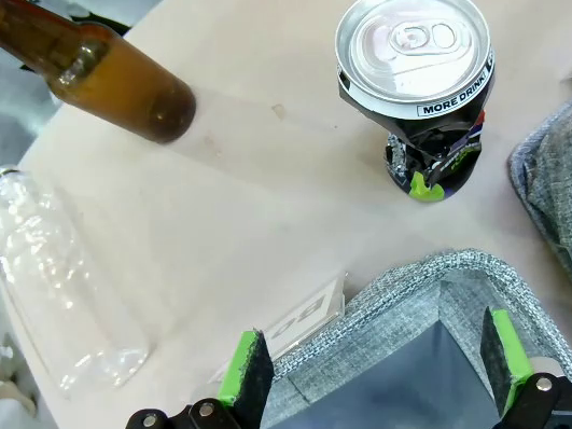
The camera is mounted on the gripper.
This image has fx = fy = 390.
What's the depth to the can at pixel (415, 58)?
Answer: Close to 11.7 centimeters.
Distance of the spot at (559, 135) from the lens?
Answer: 15.8 centimeters.
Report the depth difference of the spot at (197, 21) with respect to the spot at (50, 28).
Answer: The spot at (197, 21) sits 13.4 centimeters further back.
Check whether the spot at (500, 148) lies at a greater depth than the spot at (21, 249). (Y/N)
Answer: N
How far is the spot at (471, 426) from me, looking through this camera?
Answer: Roughly 19.9 centimeters.
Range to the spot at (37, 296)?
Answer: About 33.3 centimeters.
